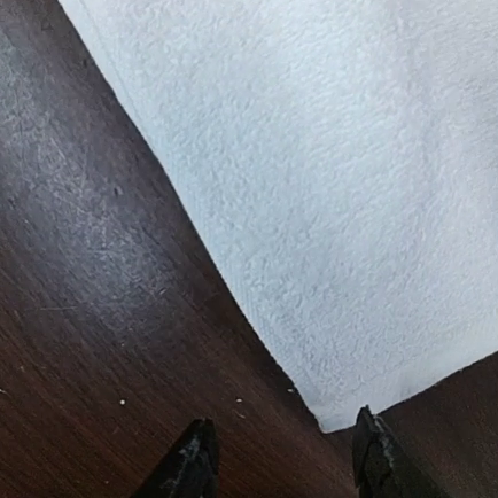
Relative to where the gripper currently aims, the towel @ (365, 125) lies 2.1 centimetres right and 7.2 centimetres up.
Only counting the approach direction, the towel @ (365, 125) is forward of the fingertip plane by 4.1 centimetres.
